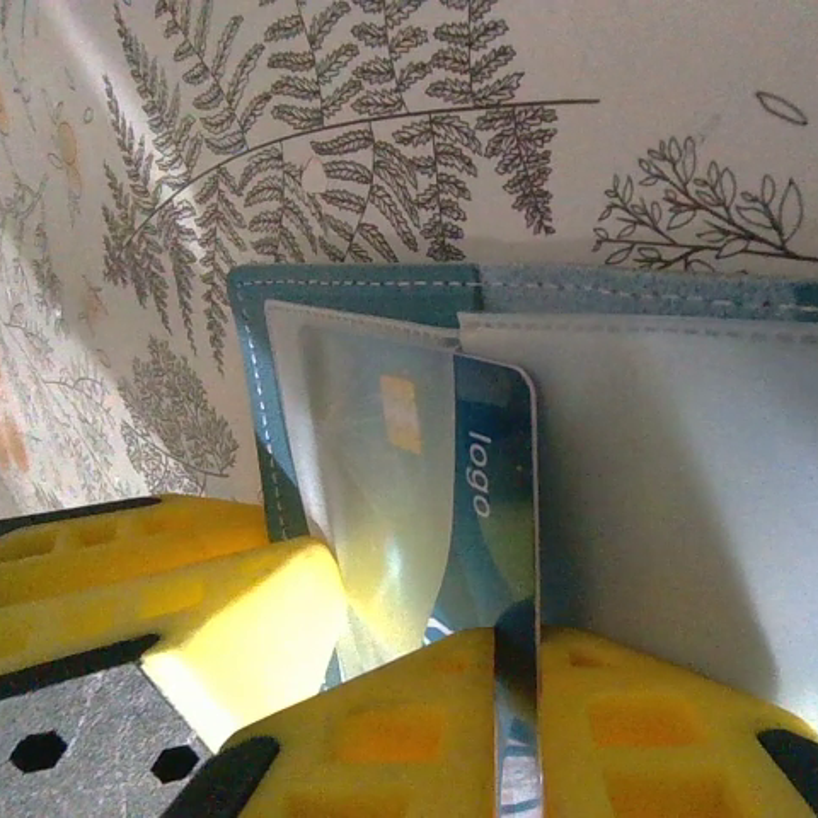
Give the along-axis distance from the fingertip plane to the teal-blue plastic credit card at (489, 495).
About 0.6 cm.
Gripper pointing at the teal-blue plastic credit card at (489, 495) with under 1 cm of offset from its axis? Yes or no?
No.
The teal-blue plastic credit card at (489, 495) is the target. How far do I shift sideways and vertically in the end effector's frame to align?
0.4 cm left, then 2.4 cm up.
